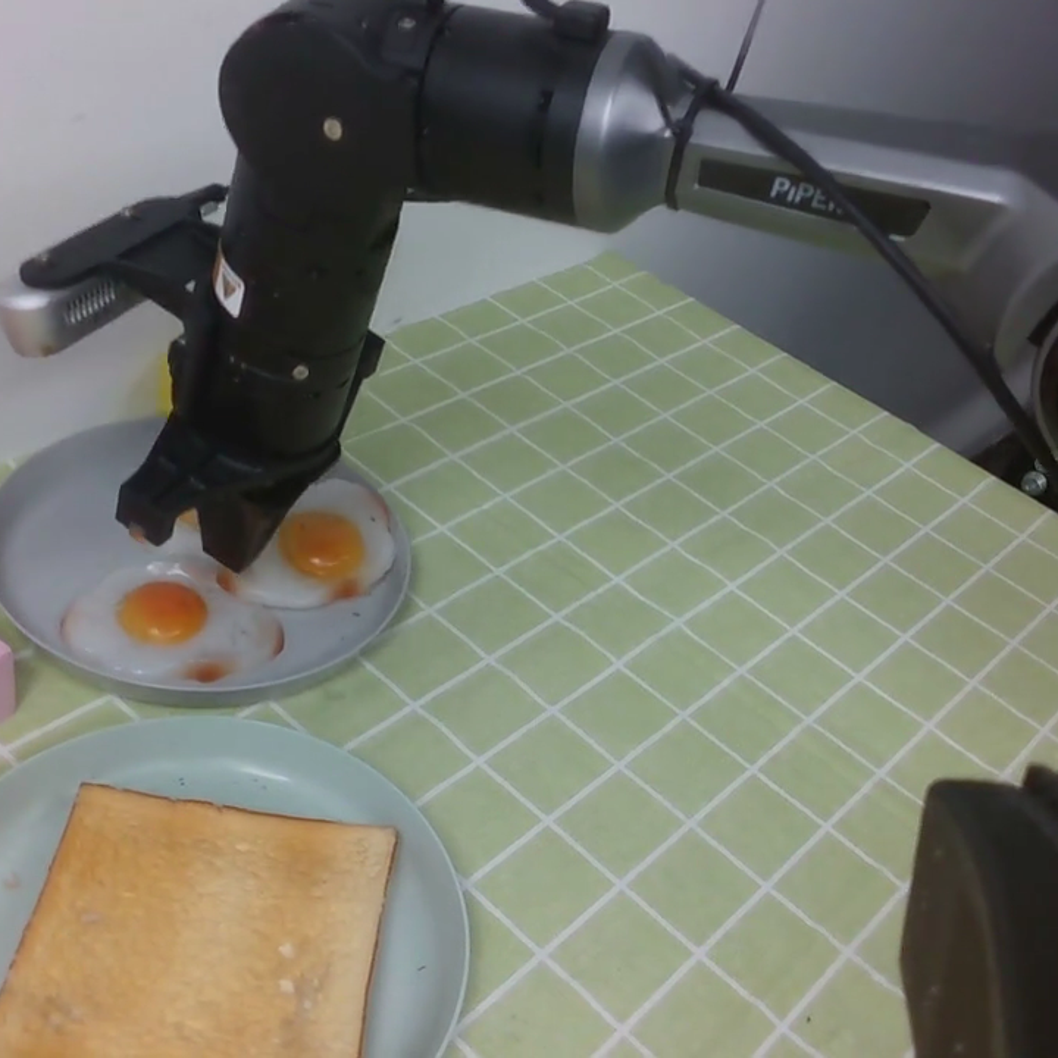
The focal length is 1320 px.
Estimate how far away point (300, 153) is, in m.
0.399
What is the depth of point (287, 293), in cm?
43.8
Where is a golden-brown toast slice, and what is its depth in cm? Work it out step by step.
Position in the image: (199, 945)
Endpoints: (31, 920), (371, 969)
Span in the image = √((371 - 31)² + (969 - 920)²) = 344 px
Real span ≈ 11.1 cm
Depth = focal length · real span / span in the image = 1320 · 11.1 / 344 = 42.6 cm
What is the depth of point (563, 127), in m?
0.372
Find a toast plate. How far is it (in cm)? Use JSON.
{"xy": [257, 766], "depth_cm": 51.3}
